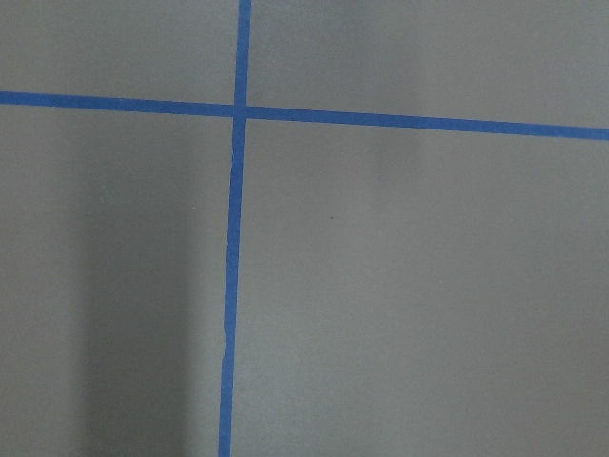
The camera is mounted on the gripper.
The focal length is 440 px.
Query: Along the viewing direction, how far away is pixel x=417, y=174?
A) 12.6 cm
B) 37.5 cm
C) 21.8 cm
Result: B
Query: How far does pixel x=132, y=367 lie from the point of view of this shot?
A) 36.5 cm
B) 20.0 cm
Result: A
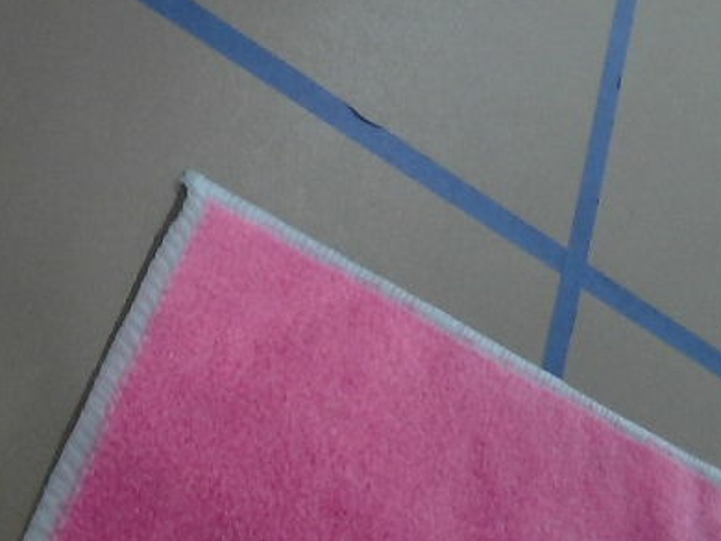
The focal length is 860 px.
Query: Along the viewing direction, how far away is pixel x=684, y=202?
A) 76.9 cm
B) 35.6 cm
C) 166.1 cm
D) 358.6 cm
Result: B
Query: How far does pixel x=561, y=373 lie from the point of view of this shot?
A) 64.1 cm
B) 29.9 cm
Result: B
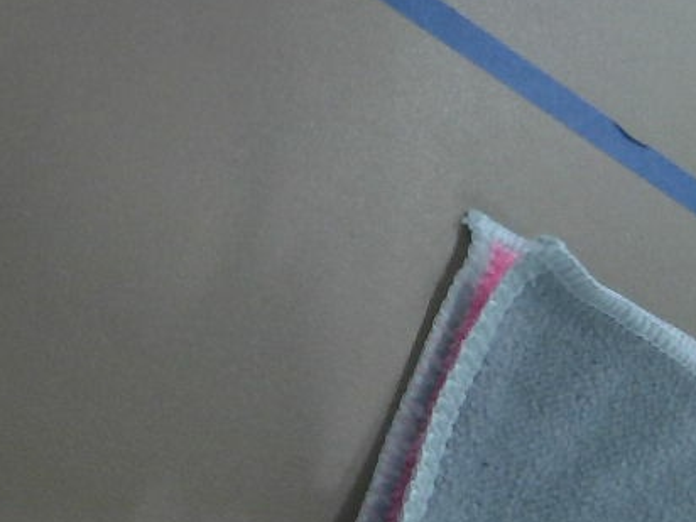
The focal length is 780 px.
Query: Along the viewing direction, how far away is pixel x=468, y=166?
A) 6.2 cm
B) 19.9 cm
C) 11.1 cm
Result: B
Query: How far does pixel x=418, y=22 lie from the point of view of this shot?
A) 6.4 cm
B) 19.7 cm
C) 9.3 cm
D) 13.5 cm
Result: B
